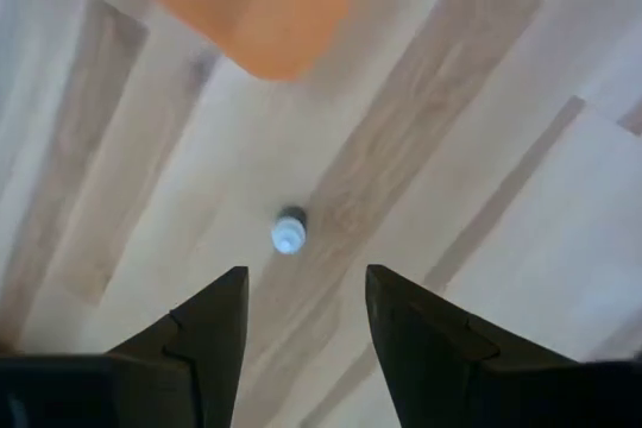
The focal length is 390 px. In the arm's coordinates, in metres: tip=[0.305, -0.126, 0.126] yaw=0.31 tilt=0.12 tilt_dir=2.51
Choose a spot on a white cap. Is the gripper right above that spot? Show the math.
White cap: at (289, 232)
Where the gripper would land: (307, 194)
Gap right in the picture ~ -0.009 m
Gap up in the picture ~ -0.013 m
Picture right, in the arm's axes = (cos(yaw), sin(yaw)) = (cos(0.31), sin(0.31)) = (0.952, 0.305)
Picture up, in the arm's axes = (-sin(yaw), cos(yaw)) = (-0.305, 0.952)
Move = gap right * picture right + gap up * picture up = -0.009 * (0.952, 0.305) + (-0.013) * (-0.305, 0.952) = (-0.005, -0.015) m
New position = tip + move = (0.305, -0.126) + (-0.005, -0.015) = (0.300, -0.141) m
Distance to move = sqrt((-0.005)**2 + (-0.015)**2) = 0.016 m
Lined up (within 0.02 m)? 0.016 < 0.02, so yes
